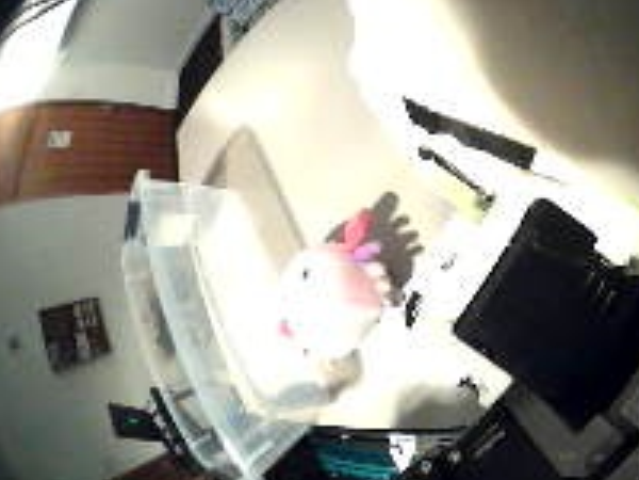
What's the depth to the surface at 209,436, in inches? ~14.8 inches
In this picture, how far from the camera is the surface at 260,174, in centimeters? ~41.3 centimeters
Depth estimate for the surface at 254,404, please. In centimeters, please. ~24.2 centimeters
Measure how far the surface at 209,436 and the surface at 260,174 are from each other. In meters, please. ~0.508 meters
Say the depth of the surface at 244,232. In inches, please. ~15.9 inches
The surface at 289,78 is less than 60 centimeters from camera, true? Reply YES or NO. YES
